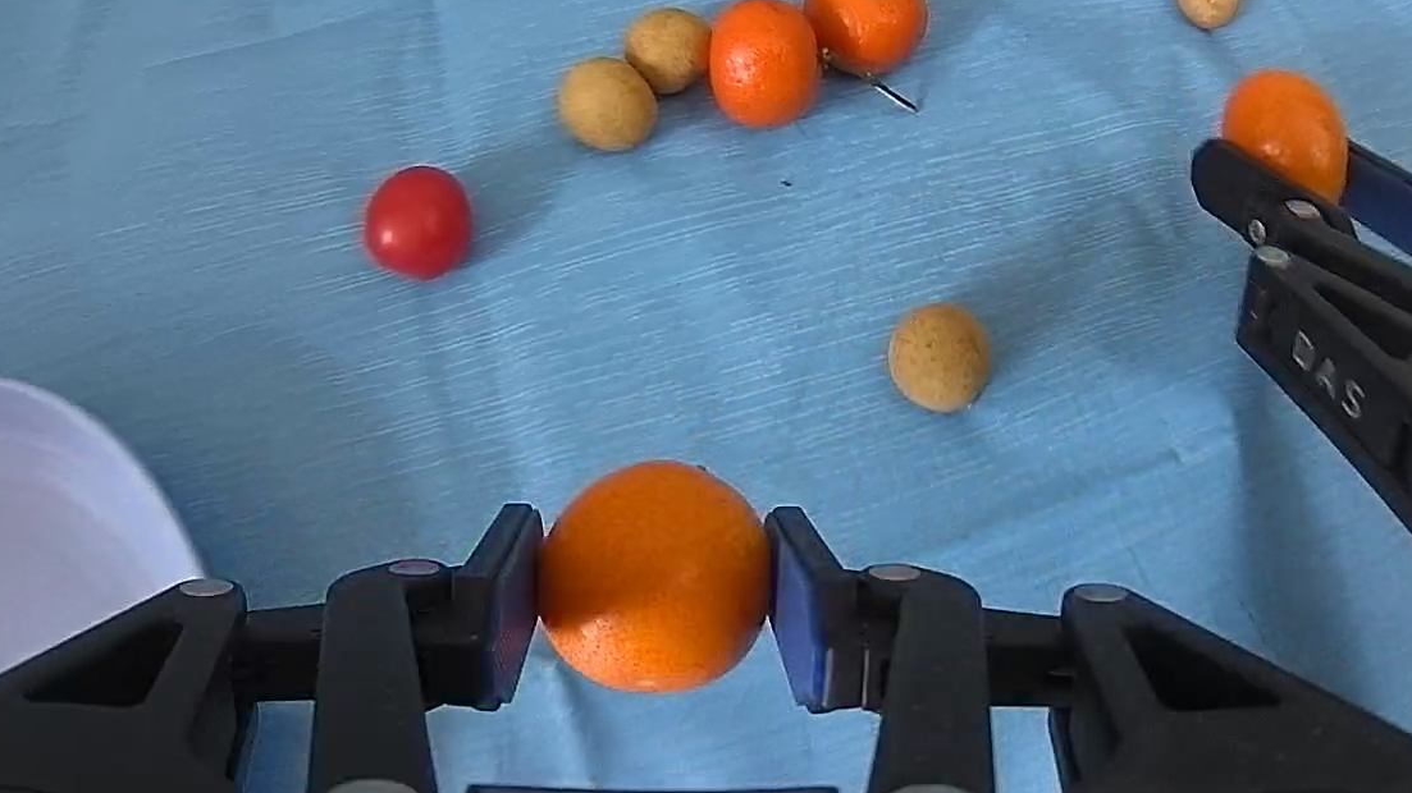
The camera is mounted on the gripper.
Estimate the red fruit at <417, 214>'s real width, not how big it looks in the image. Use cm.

3.0 cm

